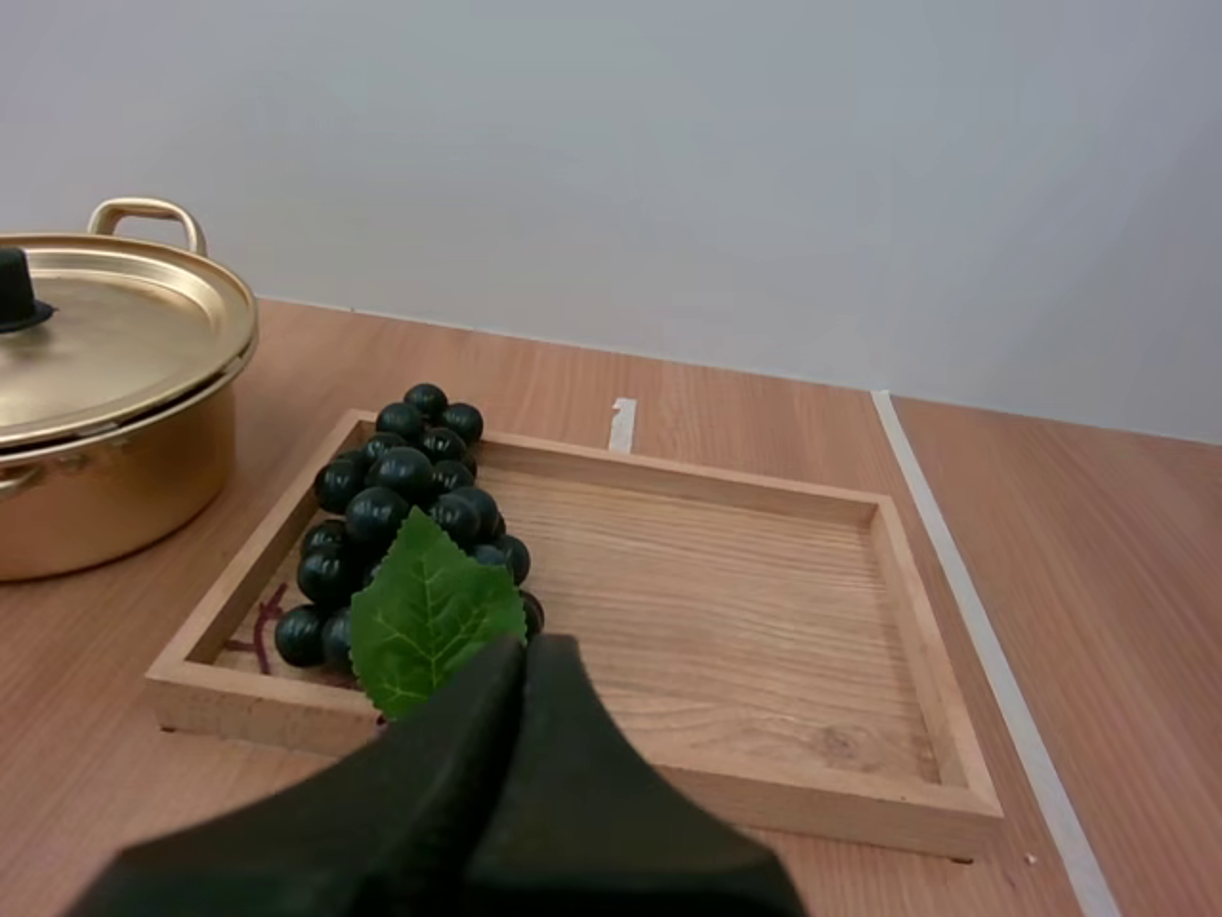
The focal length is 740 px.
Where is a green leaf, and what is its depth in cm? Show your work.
Pixel: (432, 608)
Edge pixels: (376, 708), (476, 561)
Size in the image = sqrt((476 - 376)^2 + (708 - 561)^2) = 178 px
Actual size: about 5.0 cm
Depth = focal length * actual size / size in the image = 740 * 5.0 / 178 = 20.8 cm
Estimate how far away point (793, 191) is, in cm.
42.3
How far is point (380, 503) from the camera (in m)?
0.236
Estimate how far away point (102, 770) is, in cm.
22.1
